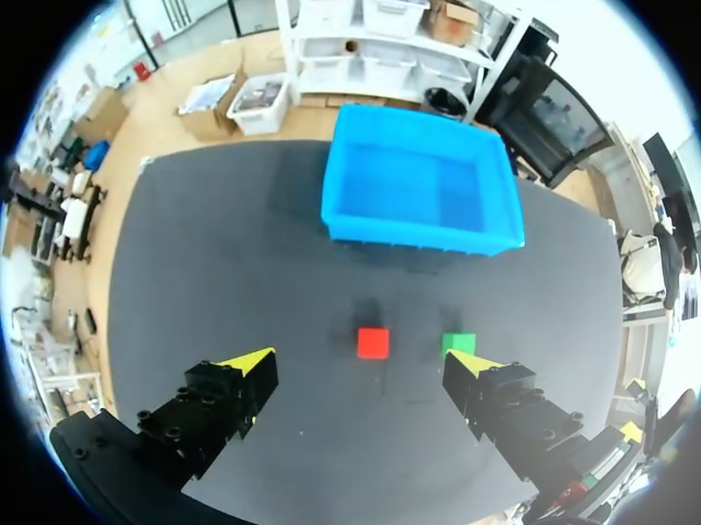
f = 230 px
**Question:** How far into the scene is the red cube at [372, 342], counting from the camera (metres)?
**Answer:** The depth is 0.228 m.

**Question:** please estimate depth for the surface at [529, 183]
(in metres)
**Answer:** It's about 0.326 m away.

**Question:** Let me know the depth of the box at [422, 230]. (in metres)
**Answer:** Roughly 0.213 m from the viewpoint.

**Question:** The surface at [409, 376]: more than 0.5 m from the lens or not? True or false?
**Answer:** False

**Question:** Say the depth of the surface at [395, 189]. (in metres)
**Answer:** About 0.293 m from the camera.

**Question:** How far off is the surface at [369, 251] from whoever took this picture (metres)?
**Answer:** It's 0.274 m away.

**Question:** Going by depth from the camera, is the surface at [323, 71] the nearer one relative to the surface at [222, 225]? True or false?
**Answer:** False

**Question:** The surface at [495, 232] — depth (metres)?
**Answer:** Estimated at 0.267 m.

